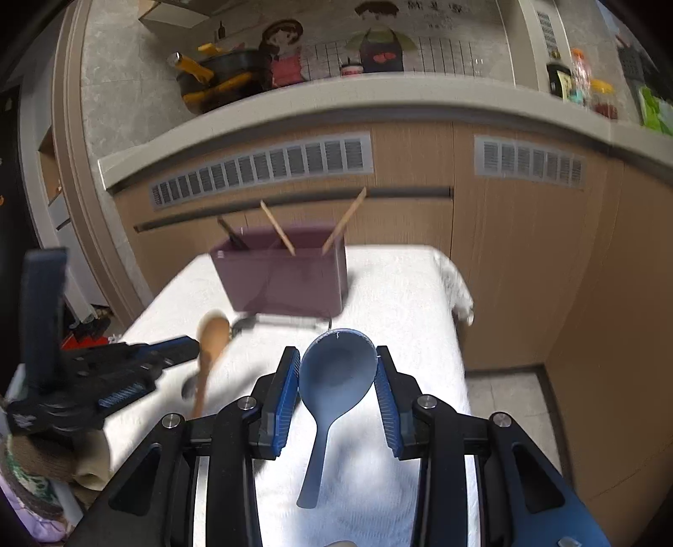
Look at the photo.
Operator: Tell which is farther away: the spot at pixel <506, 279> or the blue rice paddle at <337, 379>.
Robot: the spot at pixel <506, 279>
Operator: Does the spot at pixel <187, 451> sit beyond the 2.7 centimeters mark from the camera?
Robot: yes
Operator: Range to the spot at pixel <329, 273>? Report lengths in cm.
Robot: ~31.2 centimeters
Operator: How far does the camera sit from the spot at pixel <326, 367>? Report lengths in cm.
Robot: ~12.2 centimeters
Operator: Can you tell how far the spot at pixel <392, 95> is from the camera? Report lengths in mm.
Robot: ~337 millimeters
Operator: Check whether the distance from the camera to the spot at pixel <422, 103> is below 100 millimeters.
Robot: no
